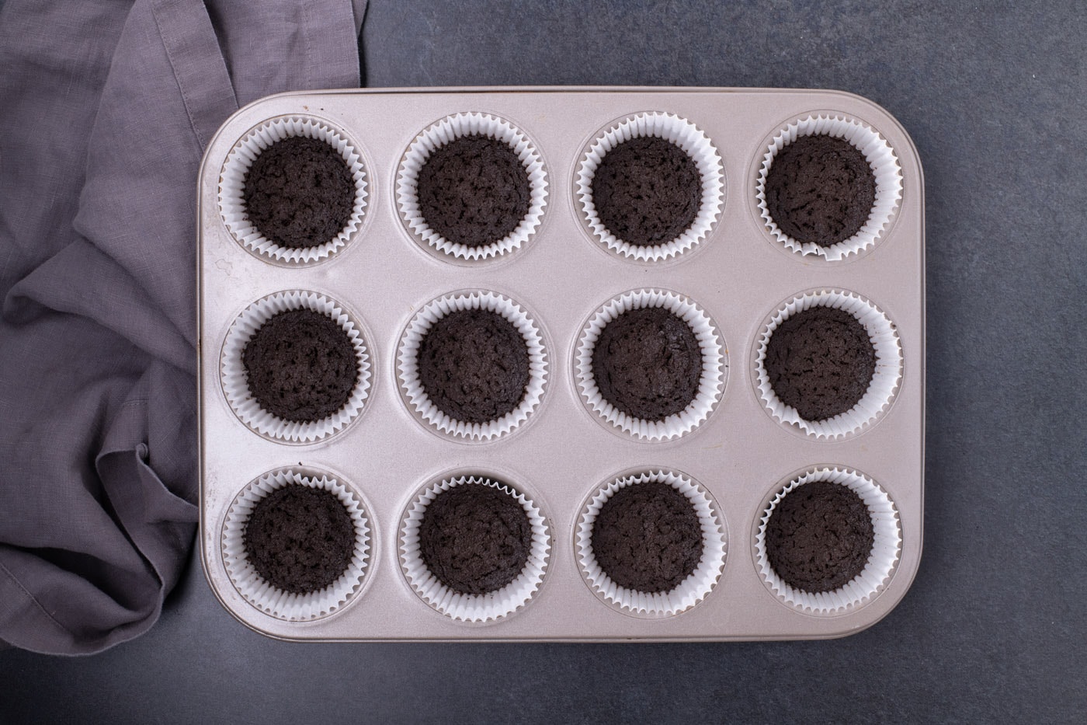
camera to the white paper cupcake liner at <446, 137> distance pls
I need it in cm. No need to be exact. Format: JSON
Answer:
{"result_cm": 37}
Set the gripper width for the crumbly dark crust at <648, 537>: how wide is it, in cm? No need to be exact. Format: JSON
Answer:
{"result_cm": 5}
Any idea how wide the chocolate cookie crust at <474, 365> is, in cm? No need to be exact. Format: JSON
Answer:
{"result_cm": 5}
